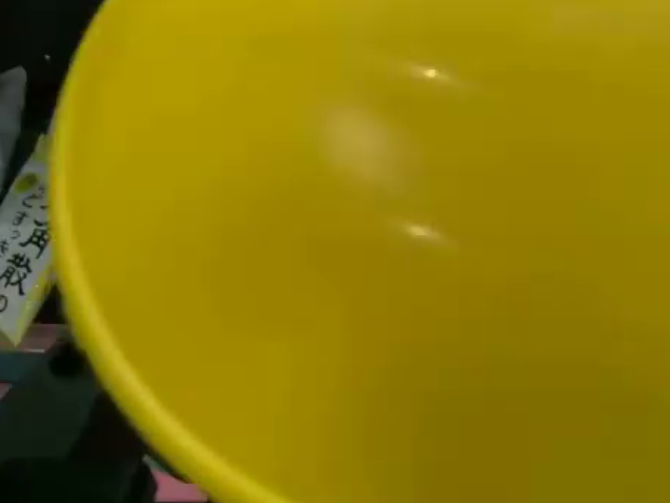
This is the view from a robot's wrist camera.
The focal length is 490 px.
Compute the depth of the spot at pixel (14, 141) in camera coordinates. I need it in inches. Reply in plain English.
The estimated depth of the spot at pixel (14, 141) from the camera is 22.0 inches.
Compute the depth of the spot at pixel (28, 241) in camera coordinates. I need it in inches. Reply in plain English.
The estimated depth of the spot at pixel (28, 241) from the camera is 17.8 inches.
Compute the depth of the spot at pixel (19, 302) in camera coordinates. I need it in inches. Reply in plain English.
The estimated depth of the spot at pixel (19, 302) from the camera is 16.9 inches.
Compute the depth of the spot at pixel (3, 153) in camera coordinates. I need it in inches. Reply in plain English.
The estimated depth of the spot at pixel (3, 153) from the camera is 21.4 inches.
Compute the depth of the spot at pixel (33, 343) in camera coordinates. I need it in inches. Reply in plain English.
The estimated depth of the spot at pixel (33, 343) from the camera is 17.2 inches.
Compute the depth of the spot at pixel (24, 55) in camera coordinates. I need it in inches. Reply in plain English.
The estimated depth of the spot at pixel (24, 55) from the camera is 21.6 inches.
